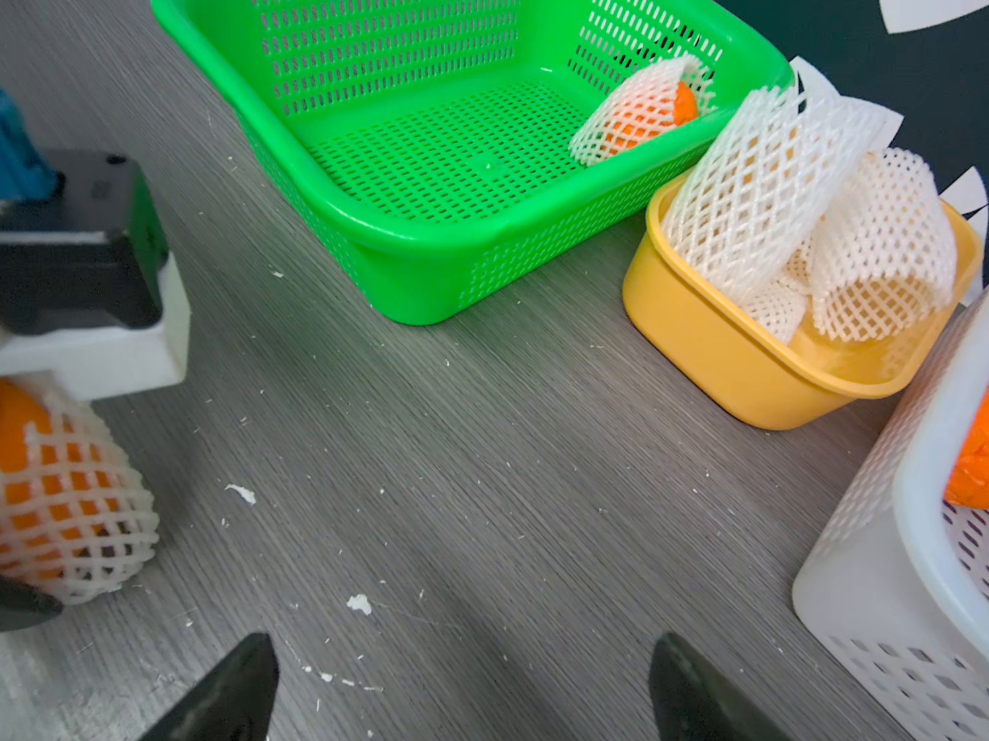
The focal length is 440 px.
Comparing the white basket at x=919, y=563 with the green basket at x=412, y=108, the object farther away from the gripper's fingertips is the green basket.
Camera depth of the white basket at x=919, y=563 relative to the yellow tub at x=778, y=386: closer.
In the image, the sideways direction away from the yellow tub at x=778, y=386 for the gripper is left.
the on-screen vertical direction for getting the yellow tub at x=778, y=386 to the white basket at x=919, y=563 is down
